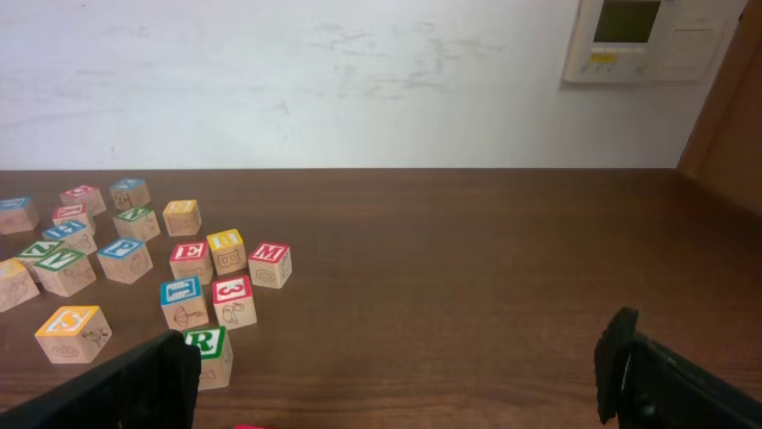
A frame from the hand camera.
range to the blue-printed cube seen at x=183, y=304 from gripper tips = 0.271 m
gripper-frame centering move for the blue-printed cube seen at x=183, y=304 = 0.159 m to the left and 0.126 m down
